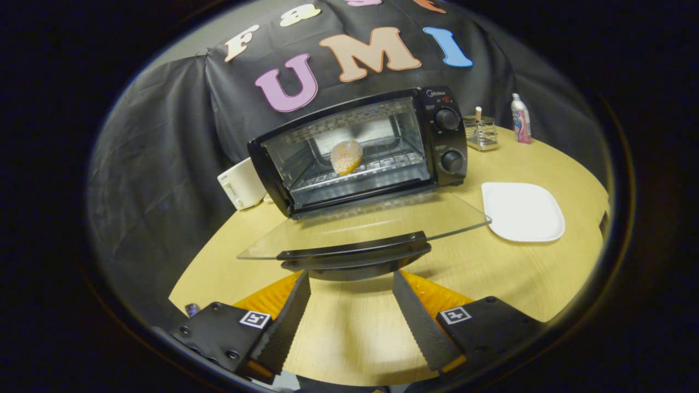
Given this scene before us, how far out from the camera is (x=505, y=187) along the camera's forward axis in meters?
0.235

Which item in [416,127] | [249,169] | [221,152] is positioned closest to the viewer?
[416,127]

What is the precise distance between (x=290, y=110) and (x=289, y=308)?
2.835 feet

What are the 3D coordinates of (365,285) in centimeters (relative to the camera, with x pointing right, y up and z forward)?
(1.4, -11.0, 18.9)

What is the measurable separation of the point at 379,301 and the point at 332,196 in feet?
0.787

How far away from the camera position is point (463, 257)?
0.583 ft

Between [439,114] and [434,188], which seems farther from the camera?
[434,188]

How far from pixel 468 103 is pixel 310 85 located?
0.710 metres

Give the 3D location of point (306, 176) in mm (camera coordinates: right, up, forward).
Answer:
(-111, 73, 408)

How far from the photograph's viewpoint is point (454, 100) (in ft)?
0.636

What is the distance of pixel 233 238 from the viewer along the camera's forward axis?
400mm

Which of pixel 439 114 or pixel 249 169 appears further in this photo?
pixel 249 169

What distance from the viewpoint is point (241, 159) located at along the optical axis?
0.852 m

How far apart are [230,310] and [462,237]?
257 mm

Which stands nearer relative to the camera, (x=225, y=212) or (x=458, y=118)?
(x=458, y=118)

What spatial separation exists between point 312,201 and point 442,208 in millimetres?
245

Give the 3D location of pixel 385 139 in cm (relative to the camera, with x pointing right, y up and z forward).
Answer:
(8.6, 20.0, 45.2)

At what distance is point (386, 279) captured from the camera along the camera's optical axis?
0.189m

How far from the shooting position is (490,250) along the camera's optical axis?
0.168 metres

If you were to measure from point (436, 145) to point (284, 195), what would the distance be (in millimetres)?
281

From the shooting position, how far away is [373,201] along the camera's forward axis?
0.315 m

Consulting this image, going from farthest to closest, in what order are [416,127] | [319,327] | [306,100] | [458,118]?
1. [306,100]
2. [416,127]
3. [458,118]
4. [319,327]

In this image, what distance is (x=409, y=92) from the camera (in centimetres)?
20.2
